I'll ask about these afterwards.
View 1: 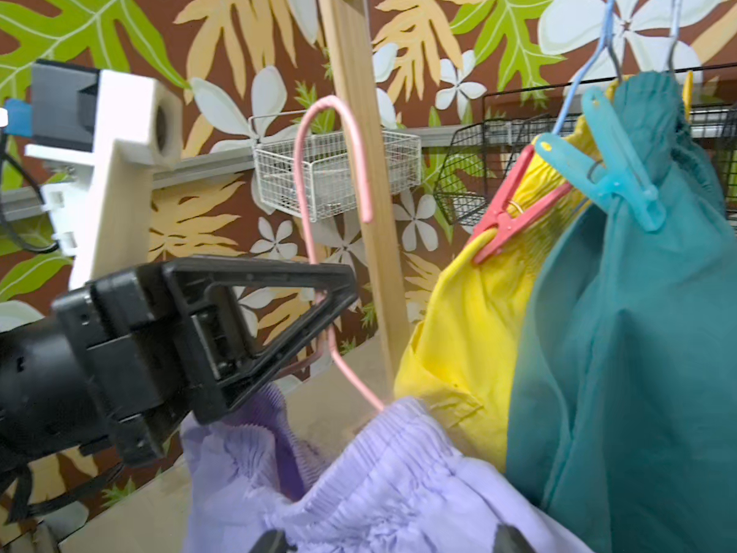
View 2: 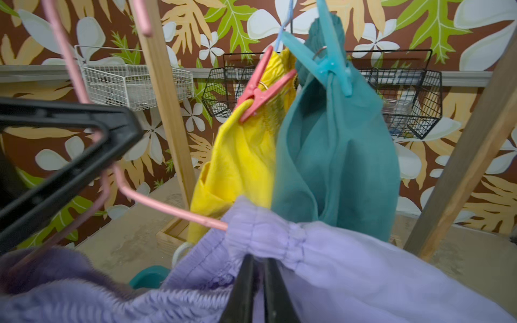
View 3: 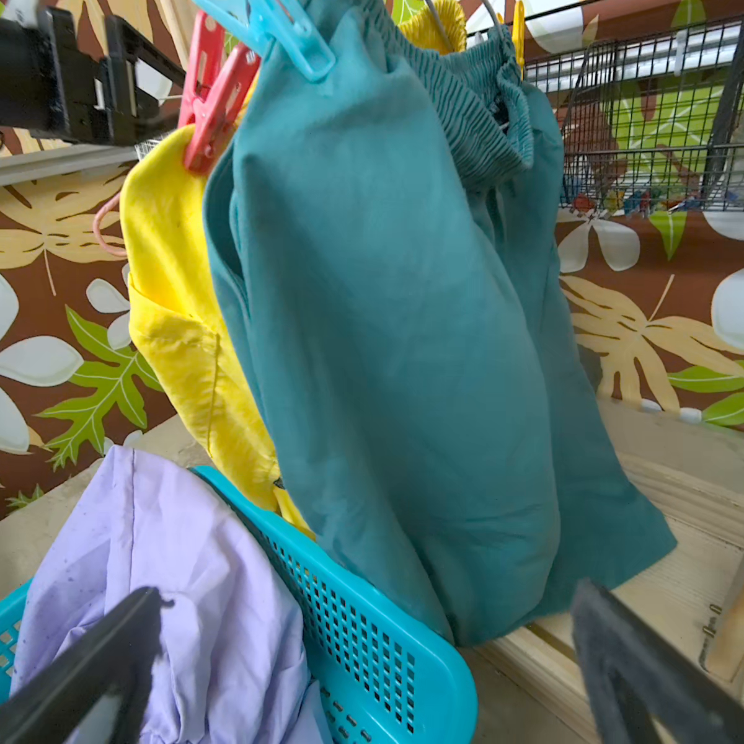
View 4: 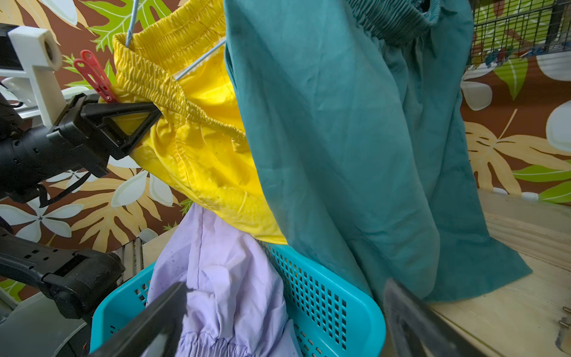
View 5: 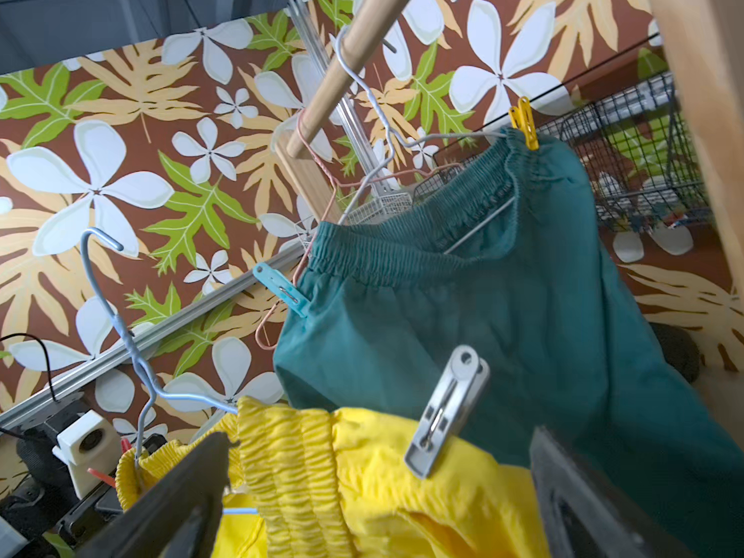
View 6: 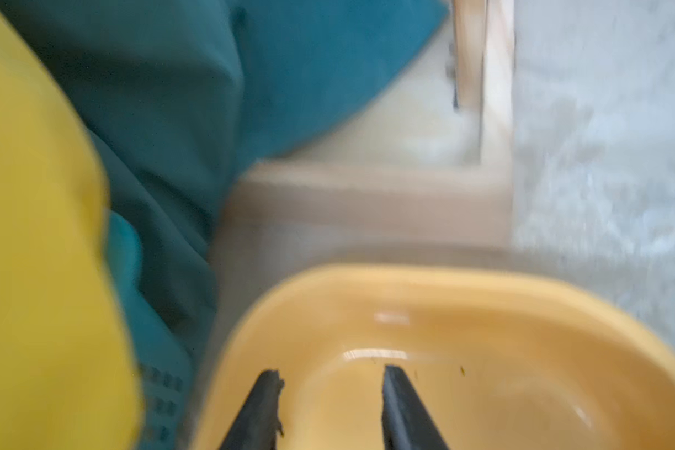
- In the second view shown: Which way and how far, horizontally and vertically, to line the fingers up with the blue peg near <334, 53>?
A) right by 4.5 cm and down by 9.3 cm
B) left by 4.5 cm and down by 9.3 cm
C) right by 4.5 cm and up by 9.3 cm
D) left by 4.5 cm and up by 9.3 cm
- C
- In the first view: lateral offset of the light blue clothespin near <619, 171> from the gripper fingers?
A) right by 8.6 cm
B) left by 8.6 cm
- A
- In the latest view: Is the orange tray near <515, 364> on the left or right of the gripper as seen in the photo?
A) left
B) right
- B
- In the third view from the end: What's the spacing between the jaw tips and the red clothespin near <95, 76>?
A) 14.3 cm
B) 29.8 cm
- B
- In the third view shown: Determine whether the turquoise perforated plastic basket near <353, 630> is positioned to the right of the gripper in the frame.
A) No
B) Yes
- A
